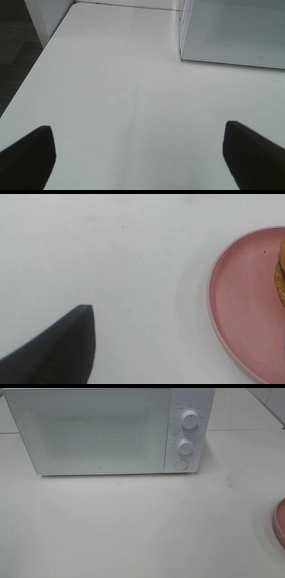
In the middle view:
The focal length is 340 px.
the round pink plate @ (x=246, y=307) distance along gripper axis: 0.222 meters.
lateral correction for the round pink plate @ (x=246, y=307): Right by 0.065 meters.
